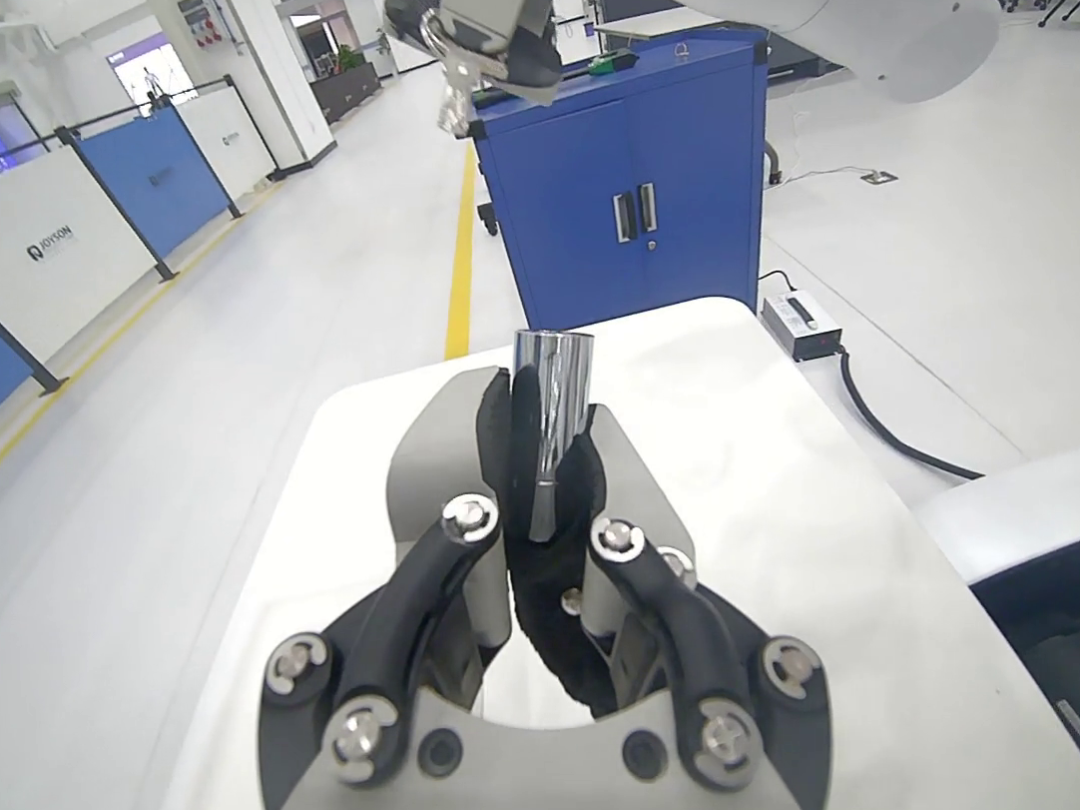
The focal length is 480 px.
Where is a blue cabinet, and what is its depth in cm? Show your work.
Pixel: (637, 179)
Edge pixels: (490, 194), (762, 163)
Span in the image = √((762 - 490)² + (194 - 163)²) = 274 px
Actual span ≈ 61.9 cm
Depth = focal length · actual span / span in the image = 480 · 61.9 / 274 = 108.4 cm
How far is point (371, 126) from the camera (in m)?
6.05
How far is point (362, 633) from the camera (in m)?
0.07
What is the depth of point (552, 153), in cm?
99.8
